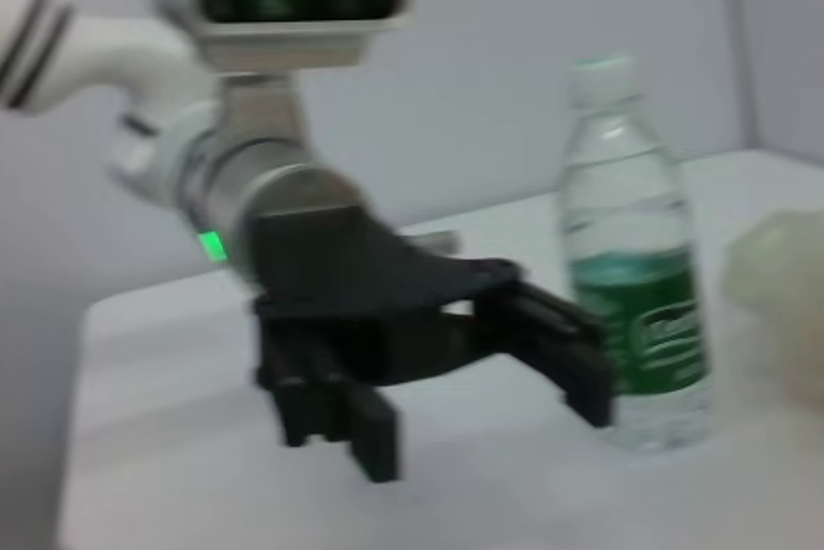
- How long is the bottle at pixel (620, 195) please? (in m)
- Maybe 0.177 metres.
